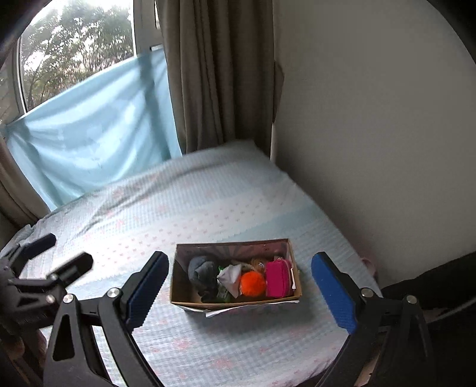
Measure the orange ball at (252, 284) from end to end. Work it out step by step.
Physical span ≈ 6.7 cm
Edges: (239, 284), (266, 284)
Span in pixels = 266 - 239 = 27 px
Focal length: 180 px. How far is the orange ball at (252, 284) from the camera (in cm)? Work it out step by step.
Depth = focal length × physical span / span in pixels = 180 × 6.7 / 27 = 44.7 cm
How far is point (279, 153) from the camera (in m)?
1.015
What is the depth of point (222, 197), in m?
0.706
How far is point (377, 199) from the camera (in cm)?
50.1
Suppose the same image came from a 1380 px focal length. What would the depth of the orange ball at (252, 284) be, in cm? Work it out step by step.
Depth = focal length × physical span / span in pixels = 1380 × 6.7 / 27 = 342.4 cm
